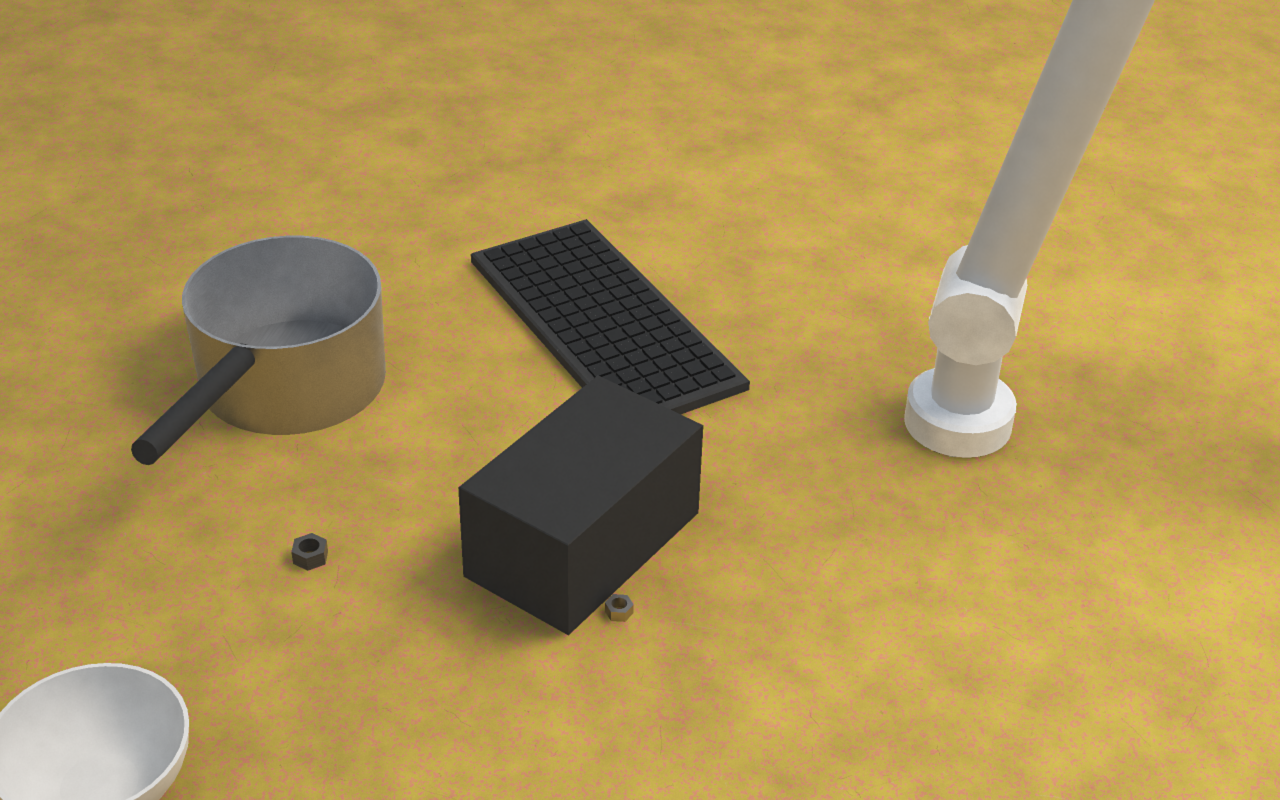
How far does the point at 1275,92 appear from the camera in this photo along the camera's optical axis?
2035 millimetres

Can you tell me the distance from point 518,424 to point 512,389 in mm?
50

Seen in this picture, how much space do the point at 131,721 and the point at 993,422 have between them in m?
0.737

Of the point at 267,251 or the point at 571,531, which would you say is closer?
the point at 571,531

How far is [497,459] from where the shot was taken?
1354 millimetres

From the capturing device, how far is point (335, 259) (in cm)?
159.3

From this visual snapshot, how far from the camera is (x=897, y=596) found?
1.382 meters

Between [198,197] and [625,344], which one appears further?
[198,197]

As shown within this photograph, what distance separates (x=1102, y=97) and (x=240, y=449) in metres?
0.760

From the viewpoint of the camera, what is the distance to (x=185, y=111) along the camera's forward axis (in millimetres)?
1949

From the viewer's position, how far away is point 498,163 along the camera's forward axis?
6.157 feet

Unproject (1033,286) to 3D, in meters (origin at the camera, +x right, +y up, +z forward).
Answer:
(0.384, 0.111, 1.718)

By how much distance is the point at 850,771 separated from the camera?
124.5cm

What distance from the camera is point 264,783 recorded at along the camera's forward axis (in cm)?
122.6

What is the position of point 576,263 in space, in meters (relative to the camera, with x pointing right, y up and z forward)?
(-0.061, 0.132, 1.703)

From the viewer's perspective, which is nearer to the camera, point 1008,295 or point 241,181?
point 1008,295

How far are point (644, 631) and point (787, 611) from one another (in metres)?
0.114
